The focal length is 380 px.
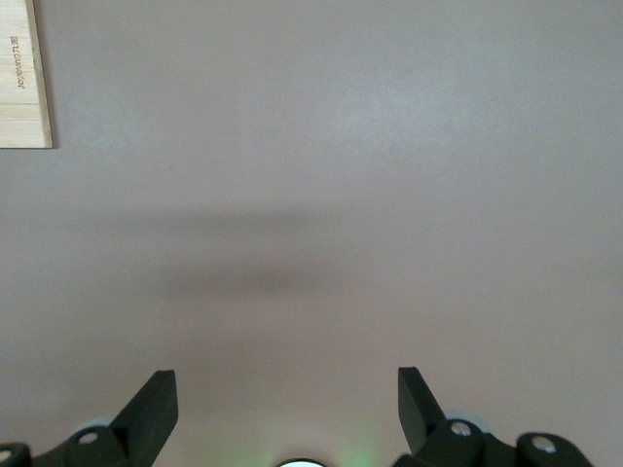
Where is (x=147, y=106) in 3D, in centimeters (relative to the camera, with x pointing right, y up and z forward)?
(-25.1, 19.4, 56.4)

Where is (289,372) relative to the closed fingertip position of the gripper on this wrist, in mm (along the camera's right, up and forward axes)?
(-31, -176, 482)

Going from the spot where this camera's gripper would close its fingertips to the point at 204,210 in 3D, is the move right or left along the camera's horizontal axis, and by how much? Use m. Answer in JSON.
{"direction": "left", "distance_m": 0.161}

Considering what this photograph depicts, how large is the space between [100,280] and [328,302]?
38.2cm

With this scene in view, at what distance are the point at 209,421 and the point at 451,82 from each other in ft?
2.263

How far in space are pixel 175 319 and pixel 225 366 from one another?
117 millimetres

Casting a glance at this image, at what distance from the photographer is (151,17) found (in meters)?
0.537

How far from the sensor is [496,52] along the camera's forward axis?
1.725 feet

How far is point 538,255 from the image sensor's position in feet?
1.915

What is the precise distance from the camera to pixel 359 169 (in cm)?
56.9

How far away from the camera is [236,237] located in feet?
1.969

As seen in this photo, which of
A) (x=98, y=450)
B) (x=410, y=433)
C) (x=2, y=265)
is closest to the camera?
(x=98, y=450)

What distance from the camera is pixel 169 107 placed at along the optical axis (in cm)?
56.3

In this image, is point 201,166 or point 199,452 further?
point 199,452

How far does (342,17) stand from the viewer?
526 mm

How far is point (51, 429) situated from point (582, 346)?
0.949m

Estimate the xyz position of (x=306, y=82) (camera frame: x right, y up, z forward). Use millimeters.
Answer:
(-11, 222, 546)

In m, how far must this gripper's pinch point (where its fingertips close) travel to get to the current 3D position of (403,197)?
0.452

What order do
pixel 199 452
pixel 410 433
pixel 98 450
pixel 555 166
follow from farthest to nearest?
pixel 199 452 → pixel 555 166 → pixel 410 433 → pixel 98 450

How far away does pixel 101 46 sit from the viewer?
548 millimetres

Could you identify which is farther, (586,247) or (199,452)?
(199,452)

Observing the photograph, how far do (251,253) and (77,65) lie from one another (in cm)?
38.2

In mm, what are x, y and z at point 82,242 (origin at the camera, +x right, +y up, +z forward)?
(-380, -13, 614)

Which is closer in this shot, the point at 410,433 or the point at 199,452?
the point at 410,433

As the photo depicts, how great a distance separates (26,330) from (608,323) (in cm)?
97.9

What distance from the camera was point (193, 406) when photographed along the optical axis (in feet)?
2.195

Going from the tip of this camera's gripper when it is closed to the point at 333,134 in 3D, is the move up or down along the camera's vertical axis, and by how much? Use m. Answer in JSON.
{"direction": "up", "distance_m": 0.209}
